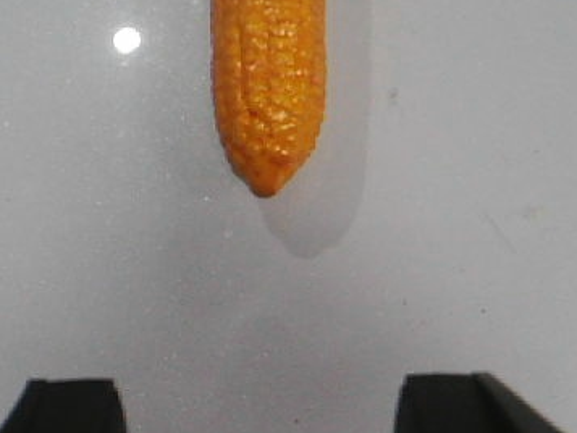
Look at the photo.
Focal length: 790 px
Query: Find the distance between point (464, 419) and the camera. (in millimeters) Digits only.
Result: 101
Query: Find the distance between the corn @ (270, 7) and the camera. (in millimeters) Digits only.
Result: 254
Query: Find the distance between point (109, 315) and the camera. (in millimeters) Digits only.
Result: 275
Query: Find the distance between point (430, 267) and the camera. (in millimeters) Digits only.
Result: 270
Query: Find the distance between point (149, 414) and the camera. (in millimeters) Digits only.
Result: 264
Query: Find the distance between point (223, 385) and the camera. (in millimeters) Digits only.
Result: 265
